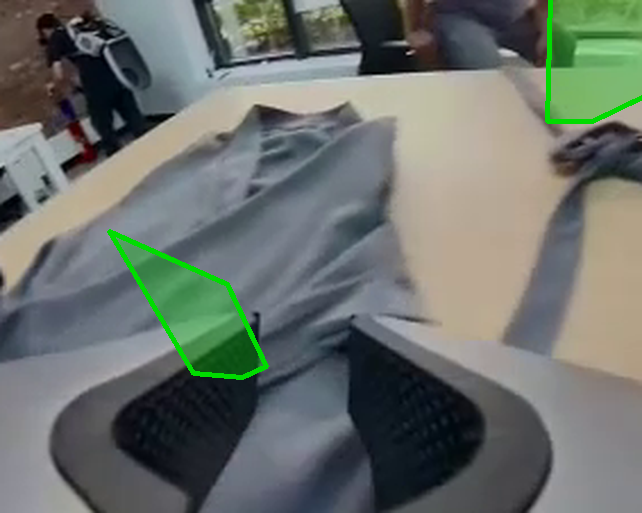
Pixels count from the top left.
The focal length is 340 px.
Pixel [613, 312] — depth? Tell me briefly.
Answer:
Pixel [613, 312] appears at a camera distance of 17.5 centimetres.
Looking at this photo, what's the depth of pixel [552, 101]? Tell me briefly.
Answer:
From where the picture was taken, pixel [552, 101] is about 35.0 centimetres away.
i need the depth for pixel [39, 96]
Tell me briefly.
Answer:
The camera sees pixel [39, 96] at a depth of 216.1 centimetres.
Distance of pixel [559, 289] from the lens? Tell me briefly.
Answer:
The estimated depth of pixel [559, 289] from the camera is 19.8 centimetres.
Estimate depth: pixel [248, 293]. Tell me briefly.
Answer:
The distance from the camera to pixel [248, 293] is 23.5 centimetres.
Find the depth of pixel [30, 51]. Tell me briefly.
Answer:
Pixel [30, 51] has a depth from the camera of 194.0 centimetres.
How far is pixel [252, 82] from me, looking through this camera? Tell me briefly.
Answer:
The depth of pixel [252, 82] is 219.4 centimetres.
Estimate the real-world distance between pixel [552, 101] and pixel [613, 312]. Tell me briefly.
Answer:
The vector from pixel [552, 101] to pixel [613, 312] has a length of 30.7 centimetres.
